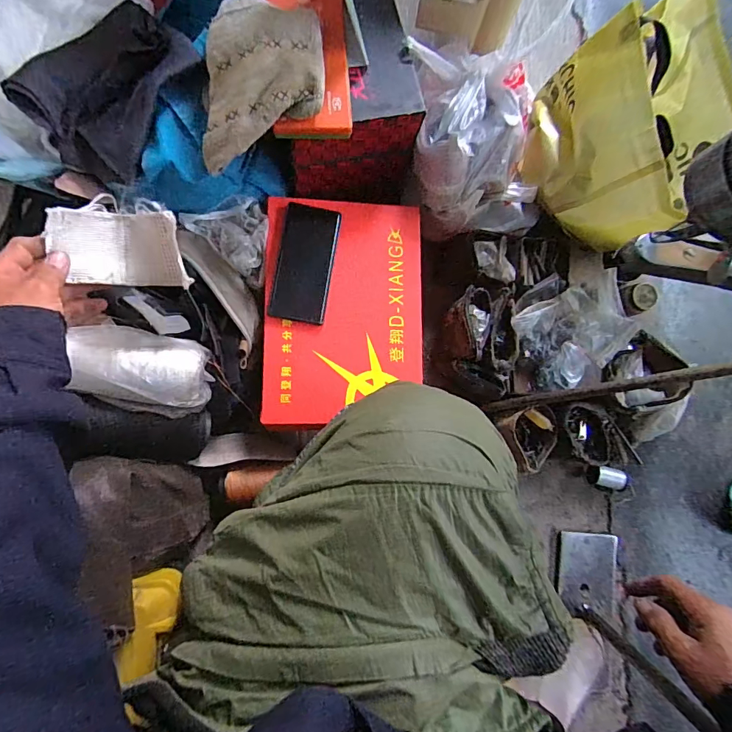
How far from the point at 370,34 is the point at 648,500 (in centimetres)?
76.9

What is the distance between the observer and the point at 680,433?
67.1 centimetres

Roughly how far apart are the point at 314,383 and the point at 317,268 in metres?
0.155

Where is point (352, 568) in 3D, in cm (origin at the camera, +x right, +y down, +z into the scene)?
(-0.8, 12.6, 27.1)

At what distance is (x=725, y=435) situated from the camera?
2.183ft

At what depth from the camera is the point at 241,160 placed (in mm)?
544

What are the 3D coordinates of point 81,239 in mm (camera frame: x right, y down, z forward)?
(-272, -121, 419)

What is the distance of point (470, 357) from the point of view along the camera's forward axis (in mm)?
630

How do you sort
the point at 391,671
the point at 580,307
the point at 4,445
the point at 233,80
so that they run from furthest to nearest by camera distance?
the point at 580,307 → the point at 233,80 → the point at 4,445 → the point at 391,671

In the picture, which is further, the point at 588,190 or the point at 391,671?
the point at 588,190

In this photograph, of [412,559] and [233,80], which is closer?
[412,559]

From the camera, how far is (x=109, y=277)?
0.438 meters

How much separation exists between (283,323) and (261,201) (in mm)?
170

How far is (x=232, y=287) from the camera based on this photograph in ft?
1.940

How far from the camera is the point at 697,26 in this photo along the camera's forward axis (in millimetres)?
525

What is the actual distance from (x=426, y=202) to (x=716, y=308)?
1.604 ft

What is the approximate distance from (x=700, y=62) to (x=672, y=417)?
1.549 feet

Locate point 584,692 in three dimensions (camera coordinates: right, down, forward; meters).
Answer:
(0.301, 0.449, 0.594)

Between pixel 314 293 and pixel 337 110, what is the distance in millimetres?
216

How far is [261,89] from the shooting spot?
44.2cm

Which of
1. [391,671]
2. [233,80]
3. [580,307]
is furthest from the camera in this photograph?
[580,307]

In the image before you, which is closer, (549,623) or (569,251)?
(549,623)

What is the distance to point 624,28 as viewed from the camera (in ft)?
1.652
